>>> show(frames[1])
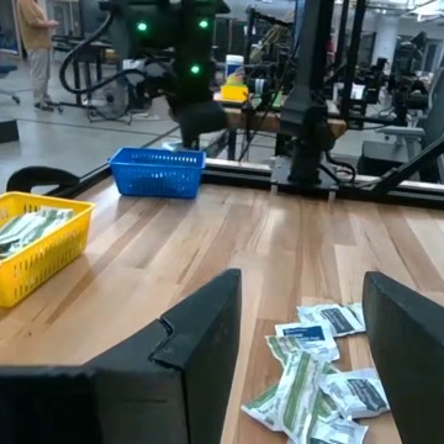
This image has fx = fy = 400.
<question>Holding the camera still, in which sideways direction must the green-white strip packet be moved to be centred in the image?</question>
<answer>Left.</answer>
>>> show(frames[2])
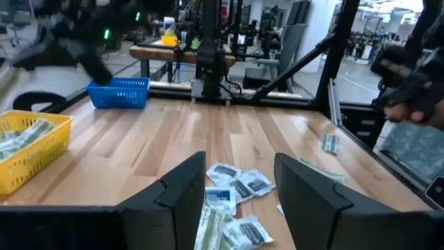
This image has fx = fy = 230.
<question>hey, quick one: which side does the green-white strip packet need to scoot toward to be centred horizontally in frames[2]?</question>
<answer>Left.</answer>
